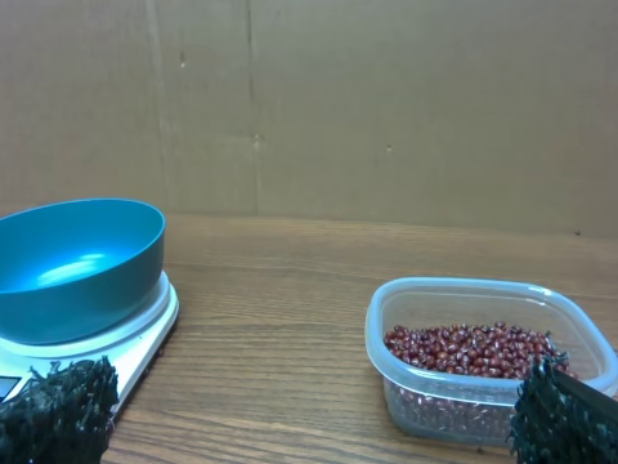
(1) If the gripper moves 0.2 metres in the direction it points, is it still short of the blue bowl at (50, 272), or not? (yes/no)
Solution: Yes.
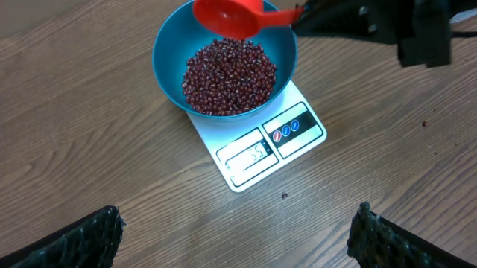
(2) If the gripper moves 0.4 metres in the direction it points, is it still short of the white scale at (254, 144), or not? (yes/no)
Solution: No.
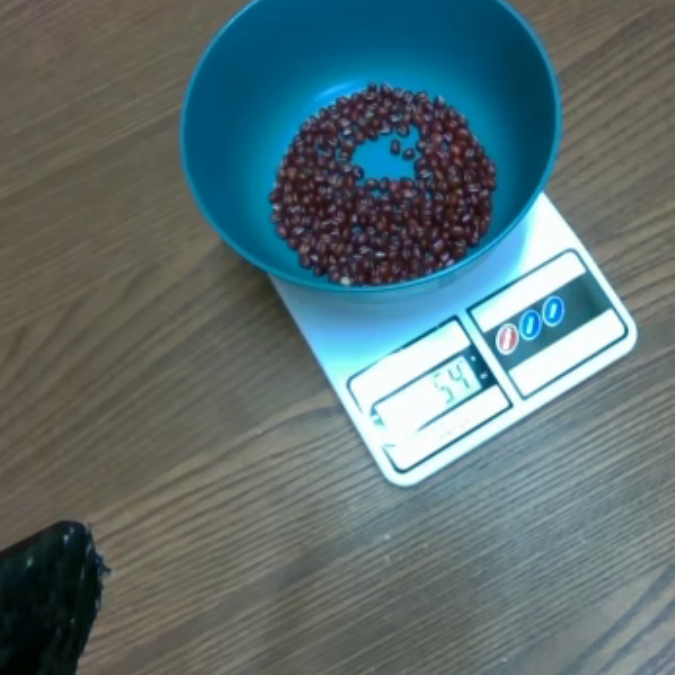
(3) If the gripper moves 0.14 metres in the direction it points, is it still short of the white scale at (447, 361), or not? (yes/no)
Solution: Yes.
